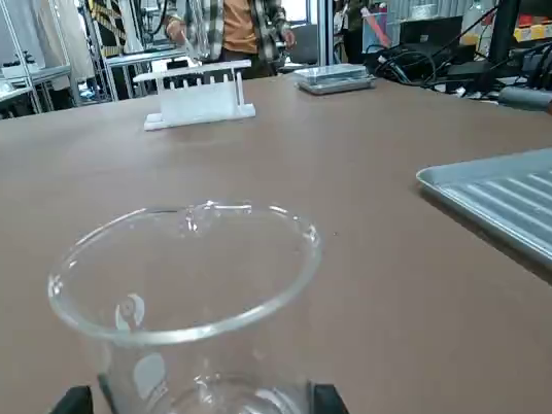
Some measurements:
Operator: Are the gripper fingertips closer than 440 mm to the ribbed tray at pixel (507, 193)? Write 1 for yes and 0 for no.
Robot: 1
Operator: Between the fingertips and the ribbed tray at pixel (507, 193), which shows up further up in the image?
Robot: the ribbed tray at pixel (507, 193)
